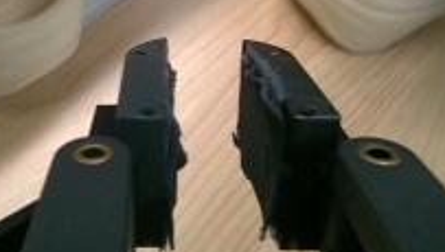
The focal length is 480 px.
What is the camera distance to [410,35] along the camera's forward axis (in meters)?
0.350

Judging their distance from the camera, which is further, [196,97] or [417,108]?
[417,108]

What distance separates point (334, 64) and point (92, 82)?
0.155 meters

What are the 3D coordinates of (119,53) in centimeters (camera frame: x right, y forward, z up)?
(-5.8, 26.1, 4.1)

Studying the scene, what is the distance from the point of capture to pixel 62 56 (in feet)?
0.700

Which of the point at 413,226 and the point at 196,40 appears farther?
the point at 196,40

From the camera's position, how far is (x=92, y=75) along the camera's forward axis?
25.0cm

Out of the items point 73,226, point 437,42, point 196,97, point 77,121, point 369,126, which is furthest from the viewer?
point 437,42

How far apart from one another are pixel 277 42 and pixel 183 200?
0.403 ft

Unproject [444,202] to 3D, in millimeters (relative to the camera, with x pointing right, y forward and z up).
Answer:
(28, 68, -10)

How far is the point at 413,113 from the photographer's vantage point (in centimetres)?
31.9

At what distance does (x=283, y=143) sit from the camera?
0.272 feet

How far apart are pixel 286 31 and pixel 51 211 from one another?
267mm

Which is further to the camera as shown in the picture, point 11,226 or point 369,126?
point 369,126

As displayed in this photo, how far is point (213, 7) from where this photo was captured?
29.9 centimetres

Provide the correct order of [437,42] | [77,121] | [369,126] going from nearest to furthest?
[77,121]
[369,126]
[437,42]

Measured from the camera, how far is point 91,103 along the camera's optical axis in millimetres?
243

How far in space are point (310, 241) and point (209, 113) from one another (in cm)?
17.9

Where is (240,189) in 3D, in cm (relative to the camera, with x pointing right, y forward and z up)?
(0.8, 25.4, -3.2)

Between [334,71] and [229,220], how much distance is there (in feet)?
0.408

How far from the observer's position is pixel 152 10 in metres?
0.281

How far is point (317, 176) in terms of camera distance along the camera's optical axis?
8.6cm

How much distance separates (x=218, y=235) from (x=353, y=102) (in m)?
0.126
